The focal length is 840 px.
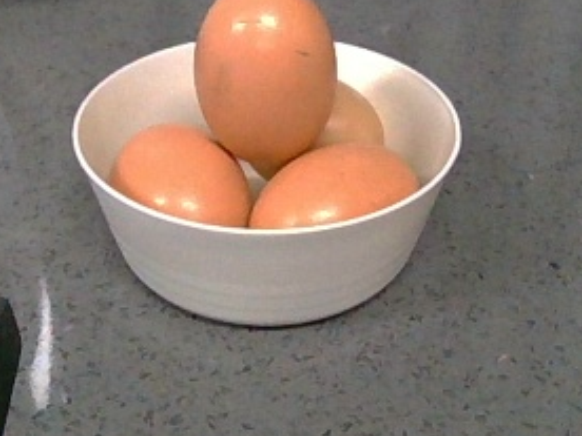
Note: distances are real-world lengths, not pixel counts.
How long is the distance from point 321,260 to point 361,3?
275 millimetres

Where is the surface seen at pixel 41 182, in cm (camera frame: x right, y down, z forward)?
(-9.3, -1.4, 31.3)

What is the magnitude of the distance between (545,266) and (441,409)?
0.074 meters

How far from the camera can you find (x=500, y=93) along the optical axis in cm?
37.5

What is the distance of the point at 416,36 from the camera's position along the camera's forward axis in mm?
426

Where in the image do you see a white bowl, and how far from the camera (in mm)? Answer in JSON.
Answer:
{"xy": [275, 262], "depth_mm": 223}

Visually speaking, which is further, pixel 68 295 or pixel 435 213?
pixel 435 213

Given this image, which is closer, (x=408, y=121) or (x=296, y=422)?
(x=296, y=422)

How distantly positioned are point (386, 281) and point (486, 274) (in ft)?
0.128

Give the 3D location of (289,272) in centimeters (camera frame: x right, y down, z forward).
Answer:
(0.0, 1.4, 22.6)

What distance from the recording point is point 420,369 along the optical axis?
9.52 inches

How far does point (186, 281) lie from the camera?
0.239m

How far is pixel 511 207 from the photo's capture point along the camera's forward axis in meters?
0.305

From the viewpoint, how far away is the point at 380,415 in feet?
0.748

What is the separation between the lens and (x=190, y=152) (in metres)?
0.253

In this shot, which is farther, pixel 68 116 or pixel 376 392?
pixel 68 116

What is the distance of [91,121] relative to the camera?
0.258 meters

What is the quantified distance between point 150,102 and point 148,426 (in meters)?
0.114
